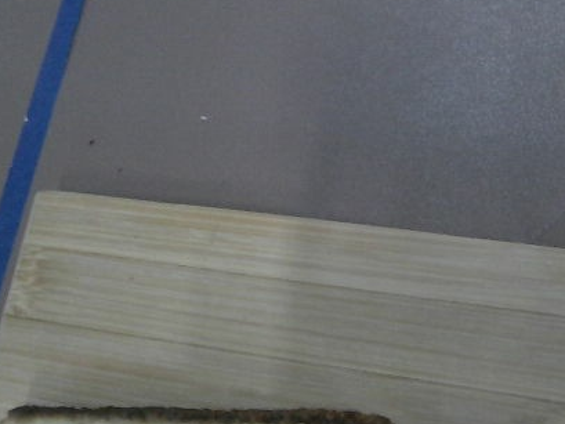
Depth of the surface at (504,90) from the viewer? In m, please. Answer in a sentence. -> Measured from the camera, the surface at (504,90) is 0.211 meters away.
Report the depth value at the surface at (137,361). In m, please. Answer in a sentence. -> The surface at (137,361) sits 0.190 meters from the camera.
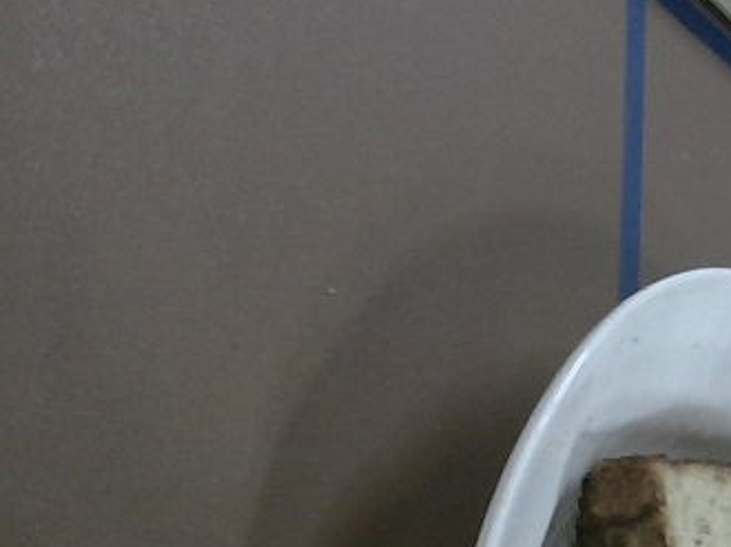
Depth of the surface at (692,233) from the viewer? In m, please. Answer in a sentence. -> Measured from the camera, the surface at (692,233) is 0.305 meters away.
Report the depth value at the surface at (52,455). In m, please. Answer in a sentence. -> The surface at (52,455) sits 0.154 meters from the camera.
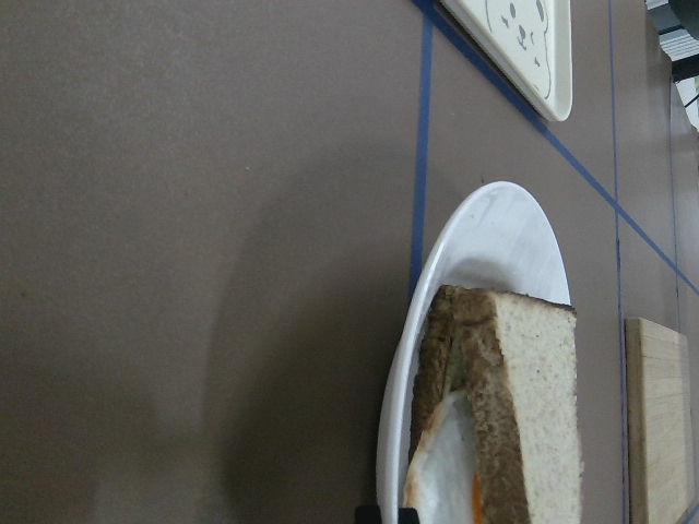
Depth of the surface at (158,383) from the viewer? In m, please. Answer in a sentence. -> Measured from the camera, the surface at (158,383) is 0.142 meters away.
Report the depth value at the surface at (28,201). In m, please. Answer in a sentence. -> The surface at (28,201) sits 0.121 meters from the camera.
